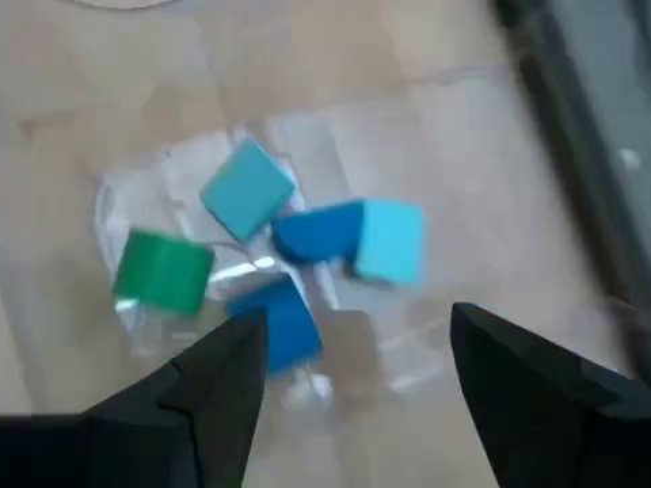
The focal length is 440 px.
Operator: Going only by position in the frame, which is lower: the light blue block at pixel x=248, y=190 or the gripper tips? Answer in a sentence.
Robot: The gripper tips are lower in the frame.
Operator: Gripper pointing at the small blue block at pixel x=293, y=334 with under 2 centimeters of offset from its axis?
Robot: no
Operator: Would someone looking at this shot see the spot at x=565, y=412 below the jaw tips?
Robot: Yes.
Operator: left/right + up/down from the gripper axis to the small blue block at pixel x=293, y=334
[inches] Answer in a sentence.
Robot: The alignment correction needed for the small blue block at pixel x=293, y=334 in the gripper's own frame is 0.8 inches left and 1.7 inches down.
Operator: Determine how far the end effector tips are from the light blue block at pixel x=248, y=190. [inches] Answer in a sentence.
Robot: The straight-line distance between the gripper tips and the light blue block at pixel x=248, y=190 is 4.0 inches.
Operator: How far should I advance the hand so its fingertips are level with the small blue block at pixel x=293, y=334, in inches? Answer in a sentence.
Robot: Counting only the direction the gripper points, the small blue block at pixel x=293, y=334 is ahead of the jaw tips by 2.6 inches.
